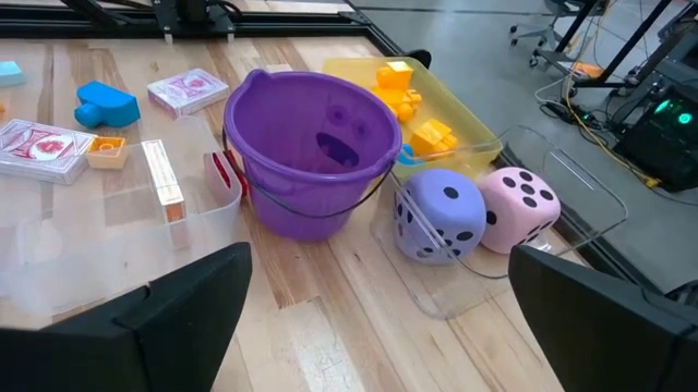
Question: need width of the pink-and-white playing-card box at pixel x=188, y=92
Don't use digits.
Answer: Ten centimetres

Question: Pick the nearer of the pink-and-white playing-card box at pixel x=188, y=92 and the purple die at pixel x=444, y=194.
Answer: The purple die

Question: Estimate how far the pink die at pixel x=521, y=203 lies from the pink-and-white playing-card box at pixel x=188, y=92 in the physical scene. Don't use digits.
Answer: Forty-seven centimetres

